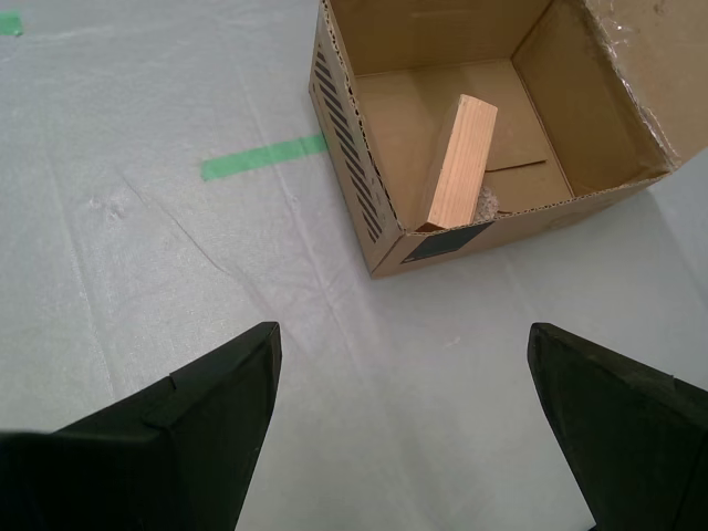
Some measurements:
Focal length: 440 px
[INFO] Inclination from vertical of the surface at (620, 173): 3 deg
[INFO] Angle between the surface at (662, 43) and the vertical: 37 deg
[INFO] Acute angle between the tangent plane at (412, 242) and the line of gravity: 0 deg
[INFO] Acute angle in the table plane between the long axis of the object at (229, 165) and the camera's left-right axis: 22 deg
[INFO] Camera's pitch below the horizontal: 70 deg
